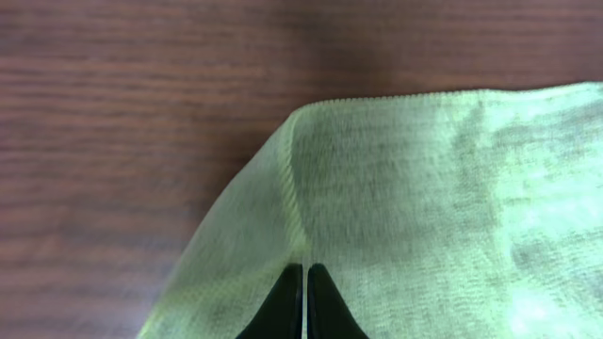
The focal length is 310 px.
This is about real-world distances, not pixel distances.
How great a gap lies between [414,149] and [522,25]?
0.271 feet

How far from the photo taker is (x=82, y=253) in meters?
0.114

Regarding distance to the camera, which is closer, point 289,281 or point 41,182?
point 289,281

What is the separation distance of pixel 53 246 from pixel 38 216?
13 millimetres

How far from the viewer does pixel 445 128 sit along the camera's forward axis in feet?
0.441

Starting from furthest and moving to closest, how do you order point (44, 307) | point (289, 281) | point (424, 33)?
point (424, 33), point (44, 307), point (289, 281)

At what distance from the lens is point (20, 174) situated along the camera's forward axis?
114 mm

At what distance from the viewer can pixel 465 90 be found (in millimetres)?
137

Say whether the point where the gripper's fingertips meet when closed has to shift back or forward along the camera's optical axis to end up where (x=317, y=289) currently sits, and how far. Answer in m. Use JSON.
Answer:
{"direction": "back", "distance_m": 0.022}

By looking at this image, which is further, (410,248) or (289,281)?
(410,248)

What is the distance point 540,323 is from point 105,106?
0.674ft

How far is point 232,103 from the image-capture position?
125 millimetres

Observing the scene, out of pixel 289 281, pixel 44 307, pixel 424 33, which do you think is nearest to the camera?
pixel 289 281

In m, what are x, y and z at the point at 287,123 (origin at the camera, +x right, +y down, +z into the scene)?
(-0.007, -0.019, 0.126)

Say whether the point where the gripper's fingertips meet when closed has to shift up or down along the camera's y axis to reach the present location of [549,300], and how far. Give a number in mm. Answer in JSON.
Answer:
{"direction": "down", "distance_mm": 24}

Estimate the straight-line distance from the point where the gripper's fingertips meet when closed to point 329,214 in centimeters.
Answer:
3.8

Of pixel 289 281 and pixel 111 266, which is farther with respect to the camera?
pixel 111 266

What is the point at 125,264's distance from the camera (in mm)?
115

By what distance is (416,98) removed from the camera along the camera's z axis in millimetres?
133

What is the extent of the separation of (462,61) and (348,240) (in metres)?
0.096

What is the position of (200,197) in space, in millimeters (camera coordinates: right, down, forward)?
(-41, 11, 120)

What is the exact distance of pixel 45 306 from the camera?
0.362 ft

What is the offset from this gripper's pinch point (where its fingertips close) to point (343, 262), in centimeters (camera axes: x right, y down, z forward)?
(1.8, 0.5, 3.3)

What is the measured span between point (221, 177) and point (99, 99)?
0.057 meters

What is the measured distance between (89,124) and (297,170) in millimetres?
84

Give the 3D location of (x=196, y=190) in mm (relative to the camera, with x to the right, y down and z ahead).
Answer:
(-42, 8, 120)

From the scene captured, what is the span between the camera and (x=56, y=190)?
11.5cm
